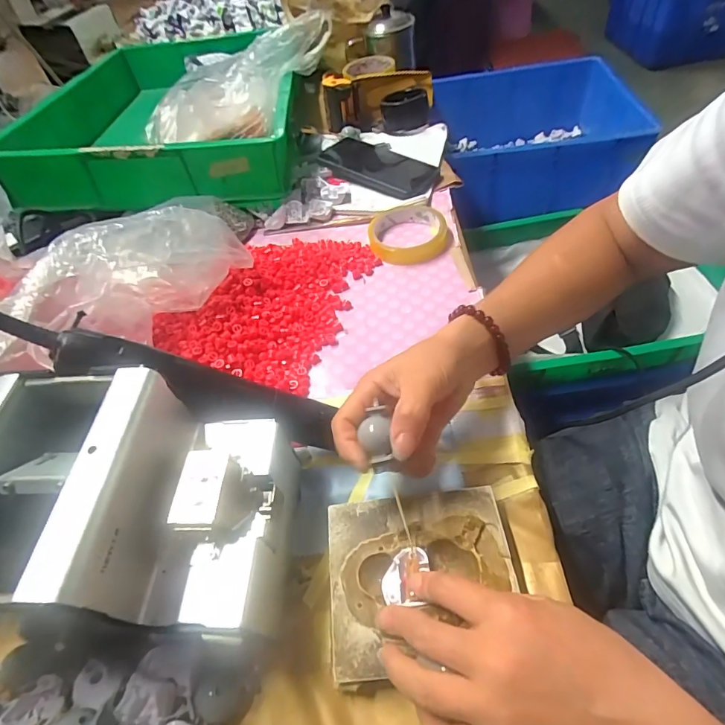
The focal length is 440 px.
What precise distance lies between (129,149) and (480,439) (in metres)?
0.531

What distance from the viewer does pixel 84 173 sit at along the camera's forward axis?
22.43 inches

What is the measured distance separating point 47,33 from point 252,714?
143.6 centimetres

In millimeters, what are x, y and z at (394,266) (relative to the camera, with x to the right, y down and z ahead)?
(36, -108, 500)

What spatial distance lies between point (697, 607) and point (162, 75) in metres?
1.311

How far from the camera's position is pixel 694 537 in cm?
31.8

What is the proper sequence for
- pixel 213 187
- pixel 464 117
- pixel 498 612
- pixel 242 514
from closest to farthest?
pixel 498 612
pixel 242 514
pixel 213 187
pixel 464 117

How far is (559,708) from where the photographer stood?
7.33 inches

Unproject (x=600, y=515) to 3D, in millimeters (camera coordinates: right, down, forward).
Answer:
(191, 123, 355)

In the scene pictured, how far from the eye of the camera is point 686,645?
31.0cm

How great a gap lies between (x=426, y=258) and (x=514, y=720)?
1.365 feet

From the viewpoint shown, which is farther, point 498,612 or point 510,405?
point 510,405

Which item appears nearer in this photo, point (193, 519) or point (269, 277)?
point (193, 519)

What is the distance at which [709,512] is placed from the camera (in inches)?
12.61

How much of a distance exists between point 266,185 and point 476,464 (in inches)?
17.40

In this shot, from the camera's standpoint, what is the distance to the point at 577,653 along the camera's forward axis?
0.193 m

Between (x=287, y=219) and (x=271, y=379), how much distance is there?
0.895 ft

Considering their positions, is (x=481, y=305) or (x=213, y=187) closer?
(x=481, y=305)

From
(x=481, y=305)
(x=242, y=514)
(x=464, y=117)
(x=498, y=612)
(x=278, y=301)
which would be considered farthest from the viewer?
(x=464, y=117)

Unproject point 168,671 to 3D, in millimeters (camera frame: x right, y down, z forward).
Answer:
(-117, 186, 267)

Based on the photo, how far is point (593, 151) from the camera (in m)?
0.963

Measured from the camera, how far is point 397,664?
8.89 inches

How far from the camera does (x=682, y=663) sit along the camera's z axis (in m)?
0.298
